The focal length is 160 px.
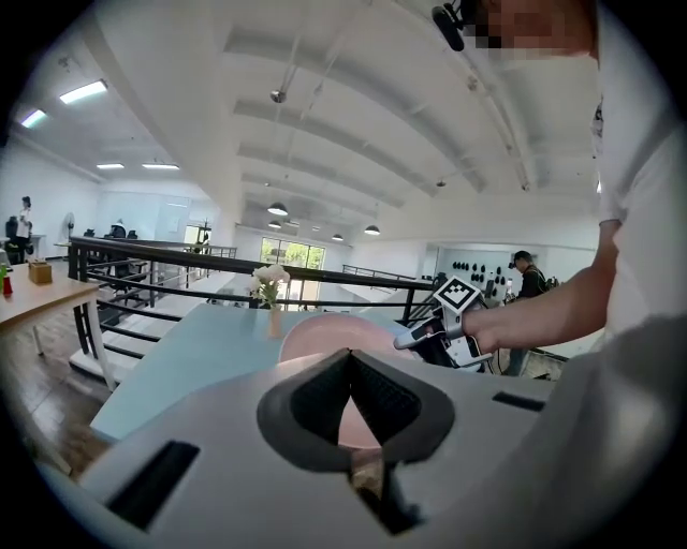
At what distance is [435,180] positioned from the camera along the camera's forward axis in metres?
3.773

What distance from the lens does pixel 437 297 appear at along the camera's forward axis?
0.282 m

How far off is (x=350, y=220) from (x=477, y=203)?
490.7cm

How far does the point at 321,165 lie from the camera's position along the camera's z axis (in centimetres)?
410.6

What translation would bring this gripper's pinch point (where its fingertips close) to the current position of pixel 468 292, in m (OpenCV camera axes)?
(0.212, -0.015, 0.140)

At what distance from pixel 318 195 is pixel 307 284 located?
4259 millimetres

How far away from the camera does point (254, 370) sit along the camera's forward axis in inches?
15.09

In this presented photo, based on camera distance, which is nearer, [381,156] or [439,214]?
[381,156]

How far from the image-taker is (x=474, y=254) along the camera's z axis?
16.225 ft

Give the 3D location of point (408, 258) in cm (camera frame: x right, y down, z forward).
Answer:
(218.7, -42.1, 547.4)

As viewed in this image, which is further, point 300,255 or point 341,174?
point 300,255

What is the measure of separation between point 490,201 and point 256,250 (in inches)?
329.22

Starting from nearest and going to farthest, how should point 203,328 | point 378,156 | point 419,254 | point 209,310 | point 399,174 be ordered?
point 203,328, point 209,310, point 378,156, point 399,174, point 419,254

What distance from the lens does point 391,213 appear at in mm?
6079

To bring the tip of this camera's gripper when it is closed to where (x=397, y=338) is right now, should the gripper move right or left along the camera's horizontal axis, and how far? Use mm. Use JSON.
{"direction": "right", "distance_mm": 97}

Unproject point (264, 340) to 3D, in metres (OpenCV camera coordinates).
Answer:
(-0.312, 0.267, 0.555)

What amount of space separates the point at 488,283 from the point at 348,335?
433.3 cm

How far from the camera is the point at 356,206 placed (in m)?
6.073

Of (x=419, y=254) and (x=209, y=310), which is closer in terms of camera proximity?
(x=209, y=310)

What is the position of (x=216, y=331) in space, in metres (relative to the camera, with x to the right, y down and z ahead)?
(-0.504, 0.238, 0.509)

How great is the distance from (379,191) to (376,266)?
114.04 inches

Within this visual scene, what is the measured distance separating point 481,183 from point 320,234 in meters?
6.114

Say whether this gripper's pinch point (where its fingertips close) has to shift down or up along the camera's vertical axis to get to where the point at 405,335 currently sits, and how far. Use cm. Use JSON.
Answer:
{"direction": "down", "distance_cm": 7.5}

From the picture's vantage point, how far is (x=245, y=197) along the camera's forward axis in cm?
580.4

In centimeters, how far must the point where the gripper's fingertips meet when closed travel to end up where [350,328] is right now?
26.1

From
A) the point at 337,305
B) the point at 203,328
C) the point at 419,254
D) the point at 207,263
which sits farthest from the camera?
the point at 419,254

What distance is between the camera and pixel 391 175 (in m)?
4.074
